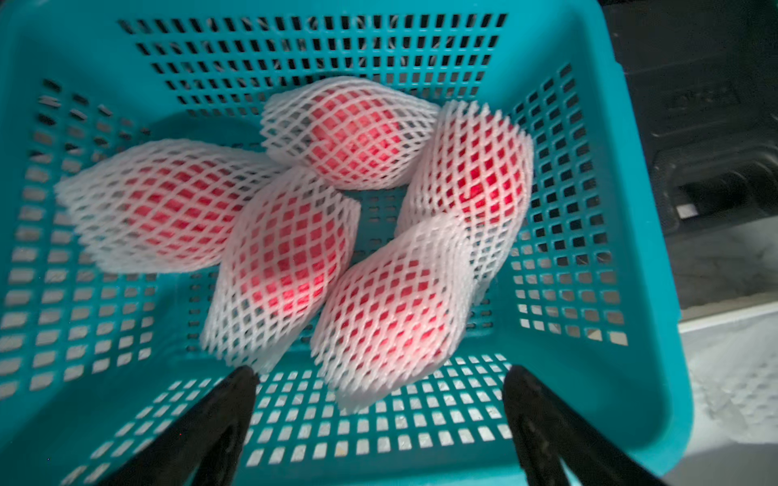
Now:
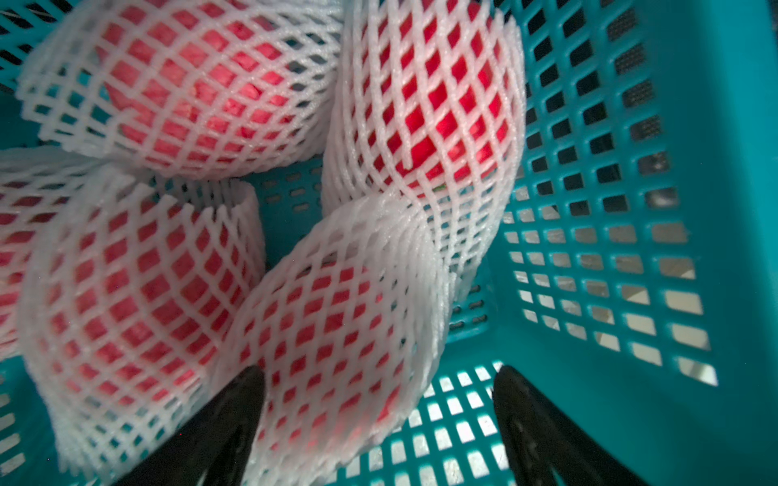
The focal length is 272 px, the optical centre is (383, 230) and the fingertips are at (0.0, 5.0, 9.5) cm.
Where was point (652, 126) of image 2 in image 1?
[596, 201]
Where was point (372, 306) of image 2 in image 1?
[432, 285]
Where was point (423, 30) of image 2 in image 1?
[485, 131]
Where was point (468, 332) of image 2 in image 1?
[478, 332]
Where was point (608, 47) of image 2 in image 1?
[576, 159]
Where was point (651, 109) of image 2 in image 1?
[595, 192]
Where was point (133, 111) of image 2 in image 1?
[326, 141]
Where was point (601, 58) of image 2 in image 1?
[573, 163]
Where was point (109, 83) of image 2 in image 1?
[319, 126]
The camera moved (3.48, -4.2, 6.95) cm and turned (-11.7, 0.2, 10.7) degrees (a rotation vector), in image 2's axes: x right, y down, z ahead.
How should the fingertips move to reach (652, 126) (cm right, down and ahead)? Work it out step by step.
Match in image 1: (596, 201)
Lens distortion: small
Corrected for the turn = (596, 201) rotated by (11.7, -0.2, -10.7) degrees = (592, 101)
Disparity in x = 592 - 652 = -60 px
Pixels from centre = 592 - 383 = 209 px
Depth = (focal length * move right - pixels from centre * move ahead) / disparity = (272 * 3.48 - 209 * 6.95) / (-60) = (946.56 - 1452.55) / (-60) = -505.99 / (-60) = 8.4 cm
Right of the camera: about 8.3 cm
Down from the camera: about -3.0 cm
Offset = (right, down, depth) - fingertips = (8.3, -3.0, 8.4) - (0.0, 5.0, 9.5) = (8.3, -8.0, -1.1) cm
Is that point where the fingertips would close? no
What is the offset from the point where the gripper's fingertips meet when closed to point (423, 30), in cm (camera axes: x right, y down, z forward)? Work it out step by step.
Match in image 1: (485, 131)
Lens distortion: small
Corrected for the turn = (485, 131) rotated by (11.7, -0.2, -10.7) degrees = (467, 42)
Disparity in x = 467 - 423 = 44 px
Pixels from centre = 467 - 383 = 84 px
Depth = (focal length * move right - pixels from centre * move ahead) / disparity = (272 * 3.48 - 84 * 6.95) / 44 = (946.56 - 583.8) / 44 = 362.76 / 44 = 8.2 cm
Right of the camera: about 1.2 cm
Down from the camera: about -5.7 cm
Offset = (right, down, depth) - fingertips = (1.2, -5.7, 8.2) - (0.0, 5.0, 9.5) = (1.2, -10.7, -1.3) cm
Is that point where the fingertips would close? no
